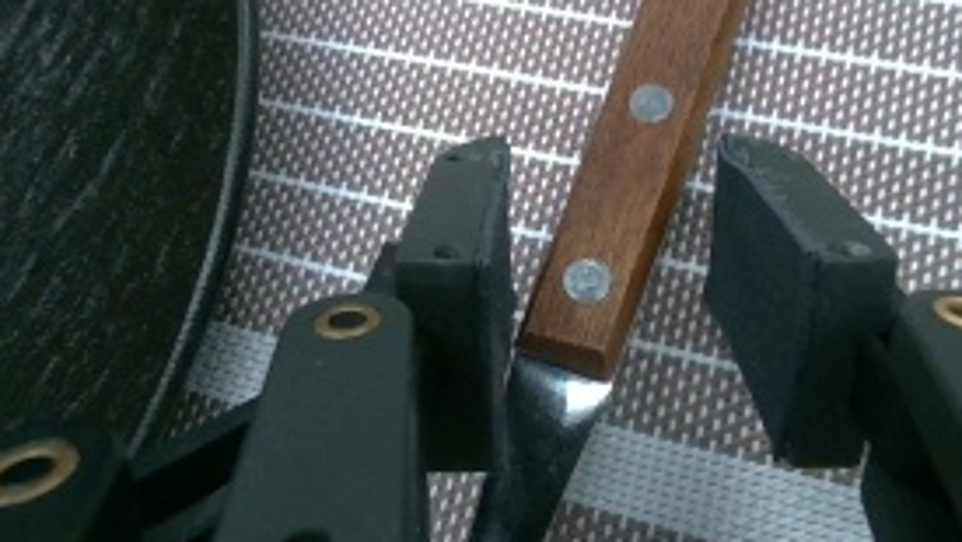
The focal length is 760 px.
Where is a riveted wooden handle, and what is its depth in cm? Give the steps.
Location: (676, 50)
Opposite edges: (618, 69), (713, 104)
Apparent size = √((713 - 618)² + (104 - 69)²) = 101 px
Physical size ≈ 1.3 cm
Depth = focal length · physical size / apparent size = 760 · 1.3 / 101 = 9.8 cm
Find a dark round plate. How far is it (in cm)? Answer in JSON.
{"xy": [36, 15], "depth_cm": 12.7}
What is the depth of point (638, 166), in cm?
9.3
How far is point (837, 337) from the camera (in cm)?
7.0
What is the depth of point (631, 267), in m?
0.088
